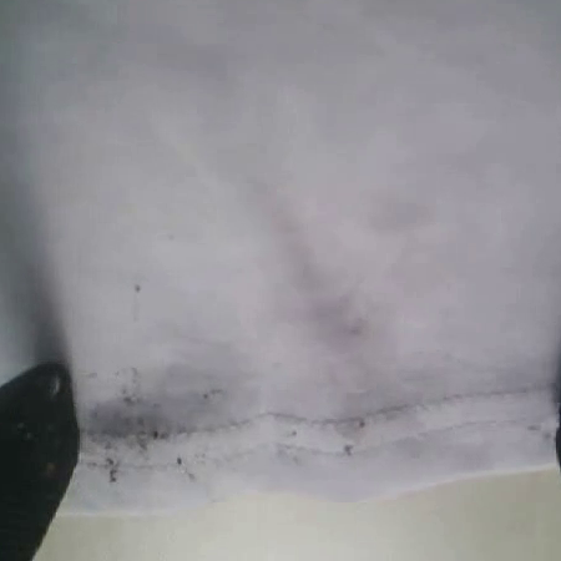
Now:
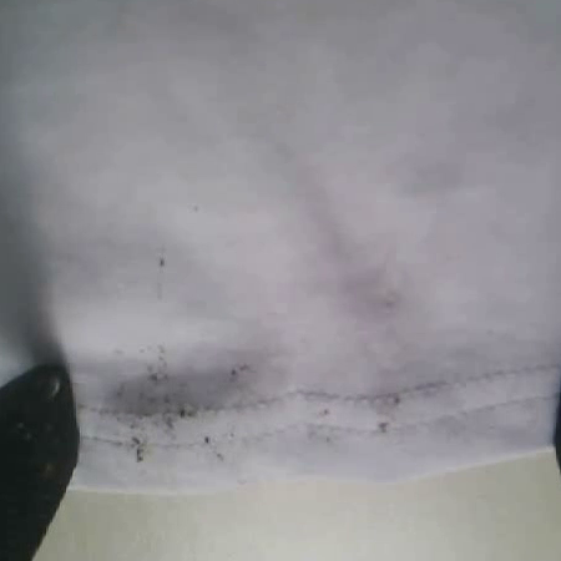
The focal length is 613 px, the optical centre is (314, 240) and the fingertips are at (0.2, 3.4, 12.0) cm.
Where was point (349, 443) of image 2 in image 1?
[316, 463]
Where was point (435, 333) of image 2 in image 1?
[402, 358]
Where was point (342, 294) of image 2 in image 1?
[311, 322]
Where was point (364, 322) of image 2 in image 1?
[332, 348]
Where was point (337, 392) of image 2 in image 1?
[305, 415]
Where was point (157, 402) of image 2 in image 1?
[131, 423]
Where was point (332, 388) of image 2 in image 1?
[300, 411]
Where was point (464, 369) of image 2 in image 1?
[425, 393]
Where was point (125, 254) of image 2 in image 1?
[101, 280]
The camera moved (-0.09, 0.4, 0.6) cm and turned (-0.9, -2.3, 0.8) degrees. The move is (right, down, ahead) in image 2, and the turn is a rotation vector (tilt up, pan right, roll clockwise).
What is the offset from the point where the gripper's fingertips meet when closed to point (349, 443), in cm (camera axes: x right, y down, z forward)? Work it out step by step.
Match in image 1: (316, 463)
Lens distortion: small
With the camera's turn undone = (316, 463) rotated by (0.9, 2.3, -0.8) degrees = (344, 452)
Shift in y = 452 - 443 = 9 px, too small to triangulate
Depth by eye ≈ 12.5 cm
Right of the camera = (x - centre x) × depth / focal length = (349 - 314) × 12.5 / 613 = 0.7 cm
Down from the camera = (y - centre y) × depth / focal length = (443 - 240) × 12.5 / 613 = 4.1 cm
From the fingertips = (right, down, depth) - fingertips = (0.7, 4.1, 12.5) - (0.2, 3.4, 12.0) = (0.5, 0.7, 0.5) cm
Would closing now pinch that exact spot? yes
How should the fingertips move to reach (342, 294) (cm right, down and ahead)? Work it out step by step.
Match in image 1: (311, 322)
Lens distortion: small
With the camera's turn undone = (311, 322) rotated by (0.9, 2.3, -0.8) degrees = (337, 312)
Shift in y = 312 - 294 = 18 px
Pixels from centre = 312 - 240 = 72 px
Depth = (focal length × move down - pixels from centre × move ahead) / shift = (613 × 0.4 - 72 × 0.6) / 18 = (245.2 - 43.2) / 18 = 202 / 18 = 11.2 cm
Right of the camera = (x - centre x) × depth / focal length = (342 - 314) × 11.2 / 613 = 0.5 cm
Down from the camera = (y - centre y) × depth / focal length = (294 - 240) × 11.2 / 613 = 1.0 cm
From the fingertips = (right, down, depth) - fingertips = (0.5, 1.0, 11.2) - (0.2, 3.4, 12.0) = (0.3, -2.4, -0.8) cm
Would closing now pinch that exact spot? no
